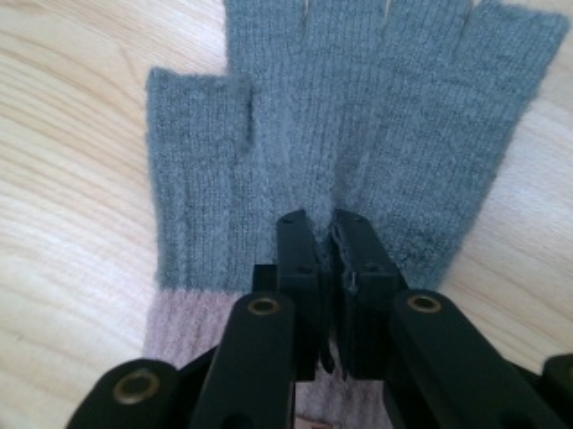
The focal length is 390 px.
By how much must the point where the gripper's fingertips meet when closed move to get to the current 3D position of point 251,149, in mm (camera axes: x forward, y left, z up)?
(5, 19, 26)

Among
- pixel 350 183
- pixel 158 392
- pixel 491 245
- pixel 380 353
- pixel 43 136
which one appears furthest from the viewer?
pixel 43 136

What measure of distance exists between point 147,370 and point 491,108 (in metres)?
0.114

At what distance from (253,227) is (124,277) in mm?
68

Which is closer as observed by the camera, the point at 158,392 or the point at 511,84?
the point at 158,392

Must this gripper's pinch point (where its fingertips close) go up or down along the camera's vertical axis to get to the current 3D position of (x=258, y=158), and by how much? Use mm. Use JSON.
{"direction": "up", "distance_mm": 23}

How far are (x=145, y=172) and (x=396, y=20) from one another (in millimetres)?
105

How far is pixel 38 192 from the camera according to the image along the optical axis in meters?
0.159

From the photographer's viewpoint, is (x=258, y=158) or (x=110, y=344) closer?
(x=258, y=158)

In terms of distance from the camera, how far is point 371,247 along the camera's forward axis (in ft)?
0.276

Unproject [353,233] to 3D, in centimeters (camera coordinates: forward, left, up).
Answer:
(9.1, -1.6, -0.4)

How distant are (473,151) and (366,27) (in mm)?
49

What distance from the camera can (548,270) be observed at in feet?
0.435

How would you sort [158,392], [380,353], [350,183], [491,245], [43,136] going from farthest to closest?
1. [43,136]
2. [491,245]
3. [350,183]
4. [380,353]
5. [158,392]

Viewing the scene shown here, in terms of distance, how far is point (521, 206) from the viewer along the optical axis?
135 millimetres

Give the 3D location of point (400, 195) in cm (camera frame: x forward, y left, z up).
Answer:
(11.2, -3.3, 0.5)

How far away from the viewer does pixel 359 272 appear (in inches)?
2.97

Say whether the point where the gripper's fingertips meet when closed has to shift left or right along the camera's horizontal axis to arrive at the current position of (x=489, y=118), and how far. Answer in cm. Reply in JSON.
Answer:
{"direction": "right", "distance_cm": 5.1}

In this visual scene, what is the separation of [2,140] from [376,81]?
15.5 centimetres

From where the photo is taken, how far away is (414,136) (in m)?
0.114

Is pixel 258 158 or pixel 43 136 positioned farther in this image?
pixel 43 136

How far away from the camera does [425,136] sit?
11.4cm

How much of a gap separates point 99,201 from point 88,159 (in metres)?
0.018

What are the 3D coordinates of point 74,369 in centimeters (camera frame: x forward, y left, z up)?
(15.1, 8.3, -6.0)

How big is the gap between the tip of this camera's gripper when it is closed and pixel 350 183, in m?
0.018

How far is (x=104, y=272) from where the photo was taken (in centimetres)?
15.3

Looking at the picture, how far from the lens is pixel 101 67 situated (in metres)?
0.161
